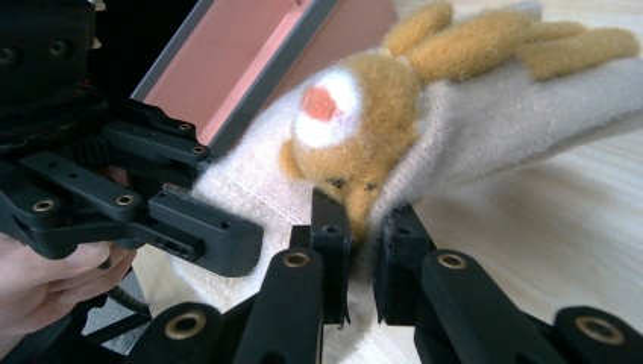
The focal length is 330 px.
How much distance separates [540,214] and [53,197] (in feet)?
0.736

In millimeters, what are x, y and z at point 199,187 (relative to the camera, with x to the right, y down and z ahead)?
(-50, 2, 136)

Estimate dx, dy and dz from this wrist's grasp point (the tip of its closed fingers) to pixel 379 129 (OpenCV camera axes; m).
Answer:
(0.007, -0.021, -0.022)

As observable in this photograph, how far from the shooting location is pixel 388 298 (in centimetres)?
7.9

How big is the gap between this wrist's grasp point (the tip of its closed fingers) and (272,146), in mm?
32

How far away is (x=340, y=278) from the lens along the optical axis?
0.078 meters

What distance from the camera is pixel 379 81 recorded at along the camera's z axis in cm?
8.9

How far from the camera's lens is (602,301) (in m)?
0.155

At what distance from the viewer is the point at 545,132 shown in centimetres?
8.8

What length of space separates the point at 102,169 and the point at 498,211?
0.217 metres

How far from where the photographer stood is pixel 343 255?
0.077m

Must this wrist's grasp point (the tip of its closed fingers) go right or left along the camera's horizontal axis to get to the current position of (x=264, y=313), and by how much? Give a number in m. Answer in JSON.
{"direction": "left", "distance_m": 0.018}

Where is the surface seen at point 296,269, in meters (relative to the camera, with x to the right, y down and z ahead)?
(-0.005, 0.017, 0.065)

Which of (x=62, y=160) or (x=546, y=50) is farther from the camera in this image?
(x=62, y=160)

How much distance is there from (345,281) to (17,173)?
0.122m

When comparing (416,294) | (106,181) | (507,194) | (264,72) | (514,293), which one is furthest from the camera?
(264,72)

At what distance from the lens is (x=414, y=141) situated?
0.094 meters

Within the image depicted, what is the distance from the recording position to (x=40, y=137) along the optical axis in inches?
5.17

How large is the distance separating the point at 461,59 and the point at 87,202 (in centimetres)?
12.9

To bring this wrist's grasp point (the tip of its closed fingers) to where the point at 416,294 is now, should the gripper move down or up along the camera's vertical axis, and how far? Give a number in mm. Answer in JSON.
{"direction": "down", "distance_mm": 20}

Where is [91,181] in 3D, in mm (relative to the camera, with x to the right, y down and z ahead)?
(-83, 0, 118)

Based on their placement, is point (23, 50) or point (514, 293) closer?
point (23, 50)

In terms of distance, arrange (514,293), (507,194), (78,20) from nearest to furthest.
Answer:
(78,20), (514,293), (507,194)

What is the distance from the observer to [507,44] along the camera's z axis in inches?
3.63

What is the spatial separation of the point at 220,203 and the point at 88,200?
0.145ft

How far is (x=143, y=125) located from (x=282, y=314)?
150 mm
